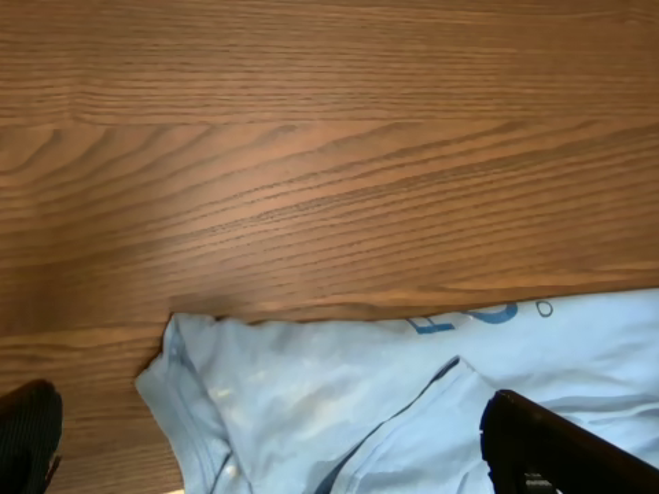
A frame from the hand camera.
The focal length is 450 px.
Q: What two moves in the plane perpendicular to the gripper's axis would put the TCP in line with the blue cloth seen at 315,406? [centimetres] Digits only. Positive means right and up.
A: 2.6, -14.4
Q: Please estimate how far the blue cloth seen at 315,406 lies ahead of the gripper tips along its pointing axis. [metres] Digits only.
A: 0.140
